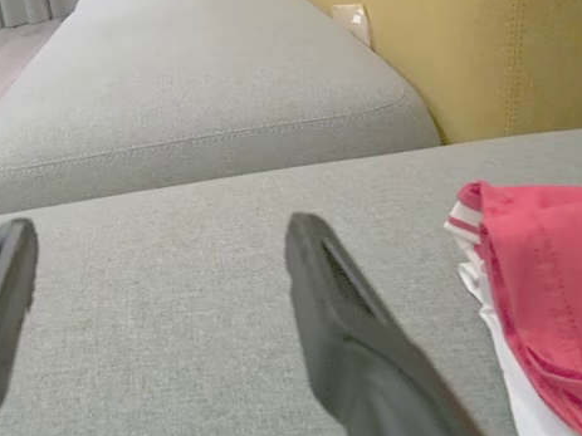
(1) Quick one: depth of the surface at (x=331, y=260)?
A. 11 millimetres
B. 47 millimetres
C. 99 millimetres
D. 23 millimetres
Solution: C.
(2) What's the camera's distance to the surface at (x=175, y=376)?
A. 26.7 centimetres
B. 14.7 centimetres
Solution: A.
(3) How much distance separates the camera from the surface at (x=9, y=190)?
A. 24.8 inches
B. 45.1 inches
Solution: A.
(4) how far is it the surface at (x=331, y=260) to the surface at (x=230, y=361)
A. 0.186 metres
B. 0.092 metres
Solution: A.
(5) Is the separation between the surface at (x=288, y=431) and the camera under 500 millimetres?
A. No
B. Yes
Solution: B.
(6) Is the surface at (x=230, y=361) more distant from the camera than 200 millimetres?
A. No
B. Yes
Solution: B.
